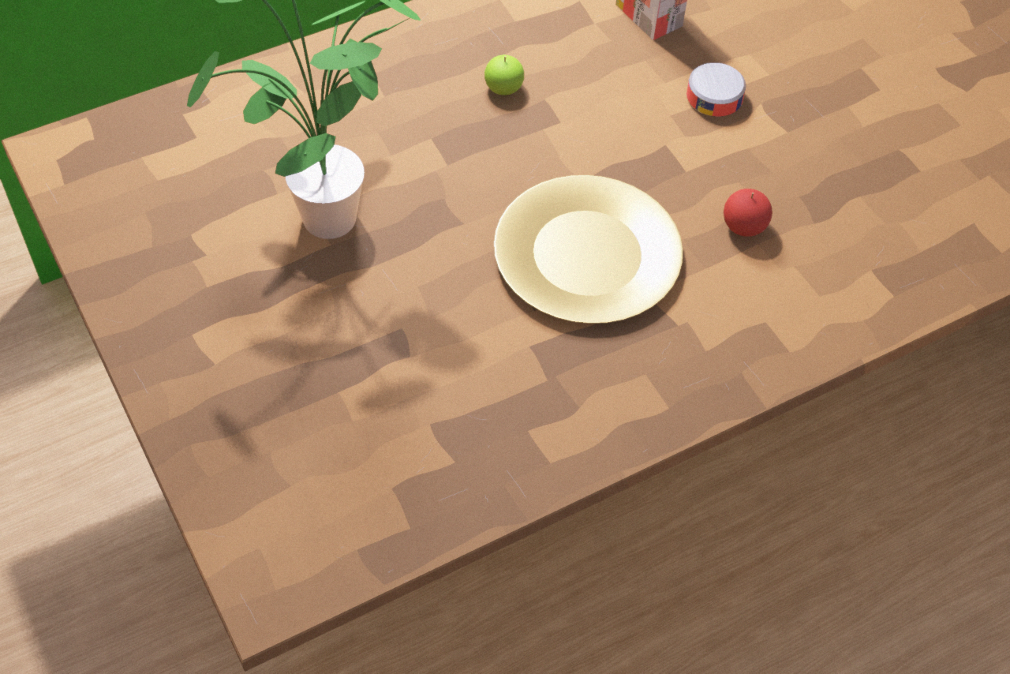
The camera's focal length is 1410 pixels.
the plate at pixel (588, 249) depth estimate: 1.95 meters
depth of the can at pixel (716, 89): 2.09 meters
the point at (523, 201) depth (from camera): 1.98 meters
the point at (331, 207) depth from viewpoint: 1.88 meters
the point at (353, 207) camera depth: 1.91 meters
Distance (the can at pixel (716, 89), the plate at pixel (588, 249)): 0.34 meters
